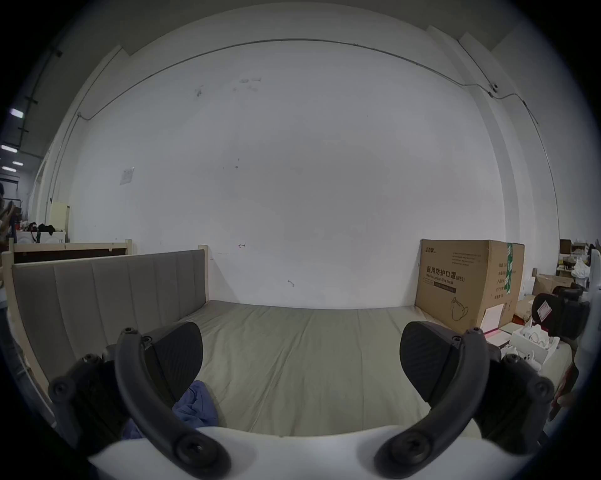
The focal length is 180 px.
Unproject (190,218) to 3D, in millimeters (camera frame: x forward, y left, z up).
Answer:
(1131, 799, 164)

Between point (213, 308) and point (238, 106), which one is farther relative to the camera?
point (238, 106)

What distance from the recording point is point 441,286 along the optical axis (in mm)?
852

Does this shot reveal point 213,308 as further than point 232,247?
No

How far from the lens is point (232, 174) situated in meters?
1.131

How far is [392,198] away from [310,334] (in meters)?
1.018

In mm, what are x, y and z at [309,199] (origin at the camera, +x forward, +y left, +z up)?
(1128, -56, 267)

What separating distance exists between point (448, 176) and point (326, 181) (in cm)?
110.0

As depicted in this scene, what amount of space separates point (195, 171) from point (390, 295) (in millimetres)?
1700

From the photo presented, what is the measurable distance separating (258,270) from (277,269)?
0.124 metres

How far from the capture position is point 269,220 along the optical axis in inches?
44.45

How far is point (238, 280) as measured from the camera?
1128 mm

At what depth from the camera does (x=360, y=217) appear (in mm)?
1126

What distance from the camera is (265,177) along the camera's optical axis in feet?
3.708

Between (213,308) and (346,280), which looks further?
(346,280)

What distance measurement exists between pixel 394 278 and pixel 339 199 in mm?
674

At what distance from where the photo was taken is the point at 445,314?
75.9cm

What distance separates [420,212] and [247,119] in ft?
4.911

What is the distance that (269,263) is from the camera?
1128mm

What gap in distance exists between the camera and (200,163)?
1131mm

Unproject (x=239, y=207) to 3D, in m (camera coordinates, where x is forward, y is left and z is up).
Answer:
(1.130, 0.408, 0.219)
